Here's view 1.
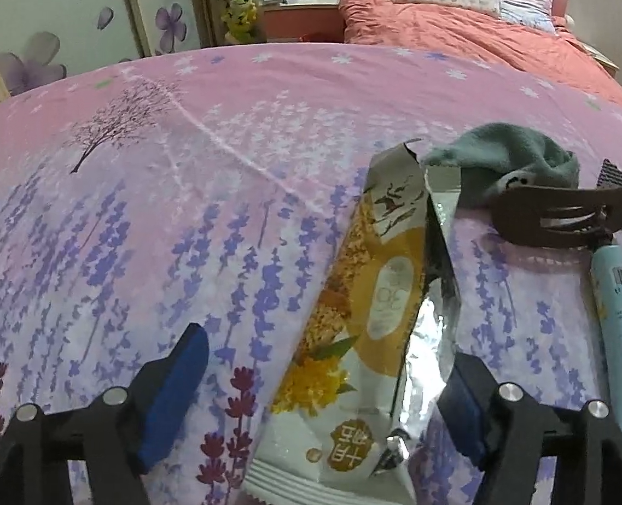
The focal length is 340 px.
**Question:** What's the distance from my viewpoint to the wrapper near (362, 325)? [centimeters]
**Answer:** 10.1 centimeters.

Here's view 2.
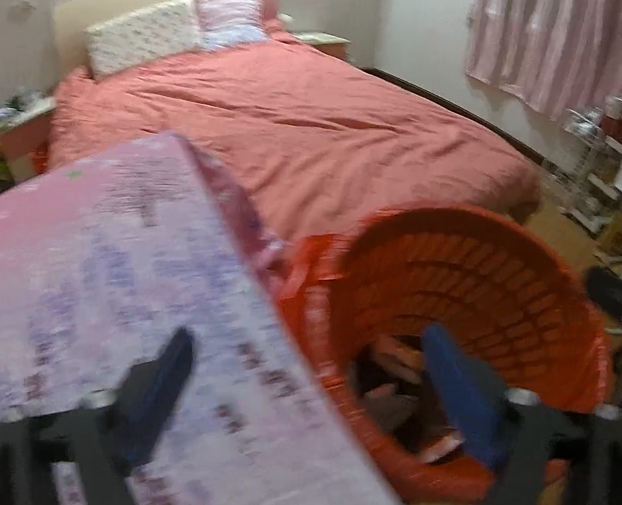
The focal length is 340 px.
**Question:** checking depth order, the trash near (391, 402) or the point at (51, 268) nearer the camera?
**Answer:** The point at (51, 268).

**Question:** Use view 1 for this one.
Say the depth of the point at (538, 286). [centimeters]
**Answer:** 13.1 centimeters.

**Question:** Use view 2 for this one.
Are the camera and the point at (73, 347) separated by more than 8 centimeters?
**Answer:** Yes.

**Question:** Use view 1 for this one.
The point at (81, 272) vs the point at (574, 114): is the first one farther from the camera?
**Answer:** No.

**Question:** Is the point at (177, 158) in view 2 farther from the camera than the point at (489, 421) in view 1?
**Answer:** Yes.

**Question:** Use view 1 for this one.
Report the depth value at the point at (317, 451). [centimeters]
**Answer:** 7.9 centimeters.

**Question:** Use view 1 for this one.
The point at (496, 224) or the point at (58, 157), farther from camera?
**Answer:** The point at (58, 157).

